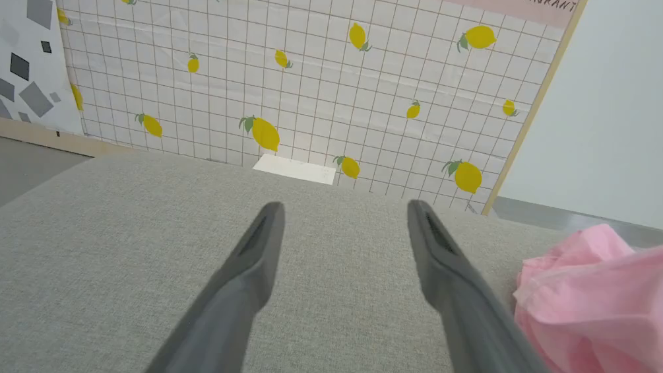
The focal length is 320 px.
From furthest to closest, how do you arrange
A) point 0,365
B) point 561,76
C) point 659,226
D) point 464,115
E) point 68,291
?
point 659,226, point 561,76, point 464,115, point 68,291, point 0,365

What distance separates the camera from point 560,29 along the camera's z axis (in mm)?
721

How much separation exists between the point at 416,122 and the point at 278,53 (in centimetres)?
39.9

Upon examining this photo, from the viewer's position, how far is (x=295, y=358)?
0.21m

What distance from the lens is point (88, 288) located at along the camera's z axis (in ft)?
0.76

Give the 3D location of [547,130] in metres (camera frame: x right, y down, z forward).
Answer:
(0.673, -0.175, 0.992)

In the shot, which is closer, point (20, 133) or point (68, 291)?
point (68, 291)

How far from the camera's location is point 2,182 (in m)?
0.86

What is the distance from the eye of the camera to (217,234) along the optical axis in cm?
30.3

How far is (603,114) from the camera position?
3.121 feet

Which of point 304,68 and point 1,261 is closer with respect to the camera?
point 1,261

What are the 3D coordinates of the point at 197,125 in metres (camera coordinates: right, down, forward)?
(-0.390, -0.179, 0.934)

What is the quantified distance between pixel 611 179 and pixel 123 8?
1.54 metres

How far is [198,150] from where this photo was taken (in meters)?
0.97

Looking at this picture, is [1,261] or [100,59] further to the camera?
[100,59]

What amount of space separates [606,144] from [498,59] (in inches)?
21.68

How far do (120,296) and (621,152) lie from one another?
134.1 cm

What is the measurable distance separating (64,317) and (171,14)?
2.647 ft

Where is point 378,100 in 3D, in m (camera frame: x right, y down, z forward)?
(0.120, -0.226, 0.843)

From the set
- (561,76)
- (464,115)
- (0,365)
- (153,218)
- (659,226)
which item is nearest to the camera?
(0,365)

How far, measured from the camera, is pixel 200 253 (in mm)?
276

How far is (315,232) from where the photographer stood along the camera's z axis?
1.074ft

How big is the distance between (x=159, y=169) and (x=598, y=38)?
43.90 inches
